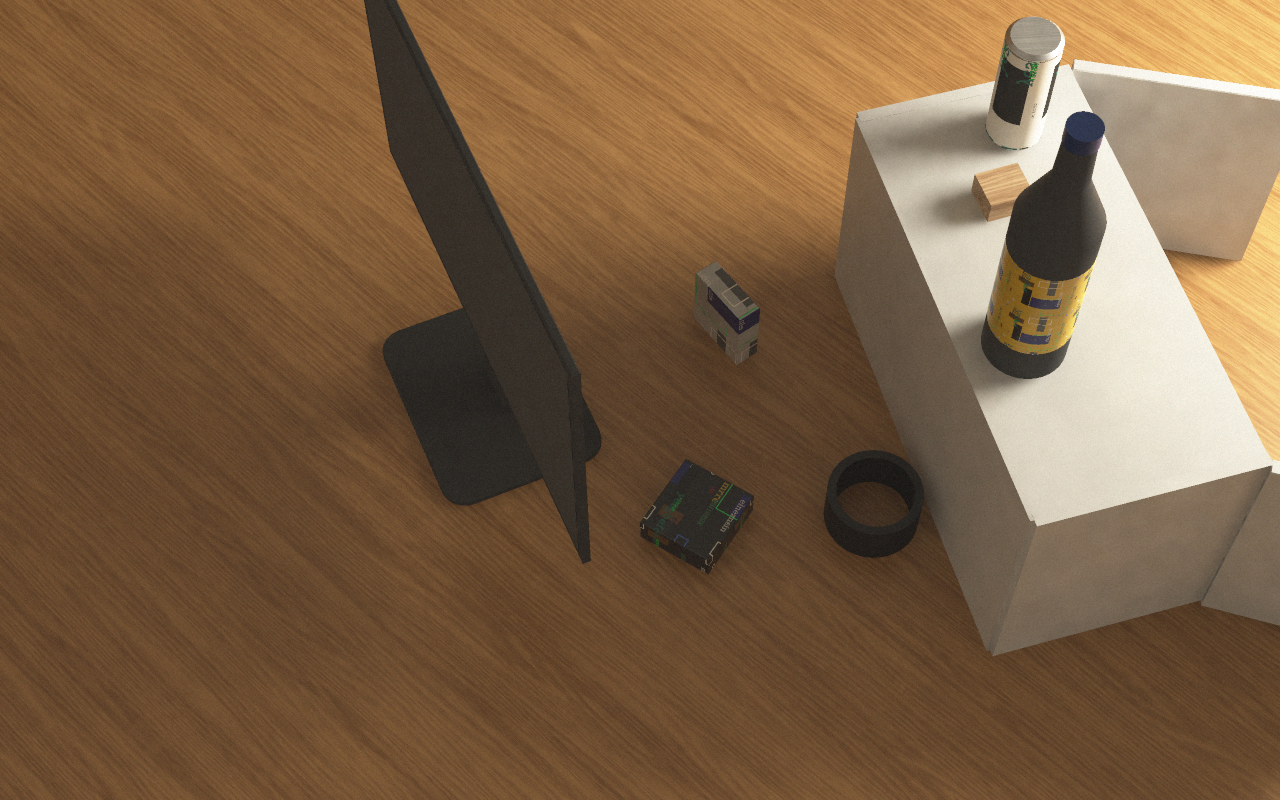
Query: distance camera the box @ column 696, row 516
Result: About 1.99 meters.
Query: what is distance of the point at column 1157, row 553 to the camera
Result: About 1.84 meters.
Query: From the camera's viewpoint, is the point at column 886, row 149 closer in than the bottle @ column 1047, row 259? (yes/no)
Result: No.
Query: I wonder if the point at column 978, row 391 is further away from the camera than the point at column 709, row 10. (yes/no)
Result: No.
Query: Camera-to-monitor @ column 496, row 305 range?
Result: About 1.83 meters.
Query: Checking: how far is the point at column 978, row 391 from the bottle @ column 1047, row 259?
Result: About 0.18 meters.
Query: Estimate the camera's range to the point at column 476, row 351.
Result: About 2.11 meters.
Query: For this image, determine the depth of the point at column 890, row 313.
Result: About 1.99 meters.
